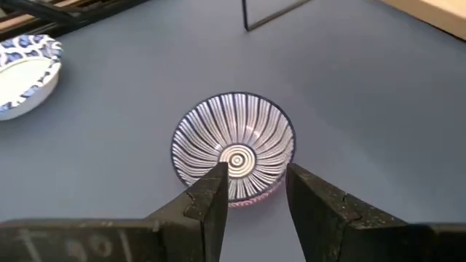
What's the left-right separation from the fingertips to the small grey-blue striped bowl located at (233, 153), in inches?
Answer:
left 0.5
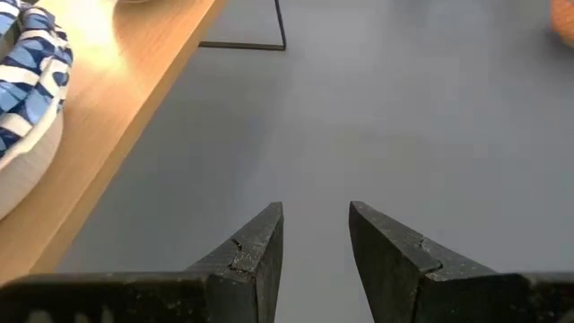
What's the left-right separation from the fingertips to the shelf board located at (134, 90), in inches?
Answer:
left 4.6
